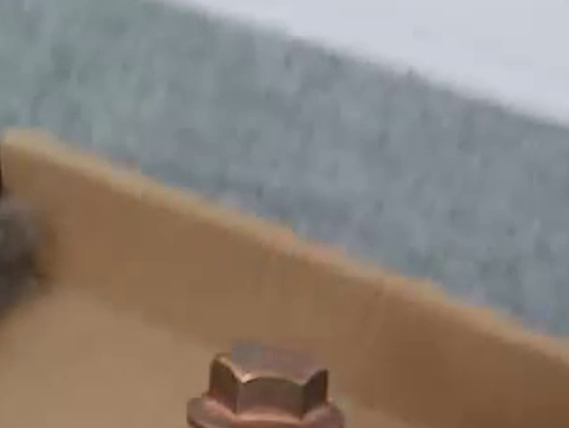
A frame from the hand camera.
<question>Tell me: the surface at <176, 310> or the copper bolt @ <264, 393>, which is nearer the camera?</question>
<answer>It looks like the copper bolt @ <264, 393> is nearer.</answer>
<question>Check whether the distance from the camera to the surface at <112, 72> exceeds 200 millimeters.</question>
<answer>yes</answer>
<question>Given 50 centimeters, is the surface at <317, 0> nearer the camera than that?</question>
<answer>yes</answer>
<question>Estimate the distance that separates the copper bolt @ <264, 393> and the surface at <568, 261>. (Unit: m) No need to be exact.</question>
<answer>It's about 0.17 meters.</answer>
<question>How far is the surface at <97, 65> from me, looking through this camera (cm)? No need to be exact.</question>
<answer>It's roughly 29 centimeters from the lens.</answer>
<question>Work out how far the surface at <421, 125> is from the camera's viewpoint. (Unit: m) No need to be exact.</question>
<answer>Maybe 0.29 meters.</answer>
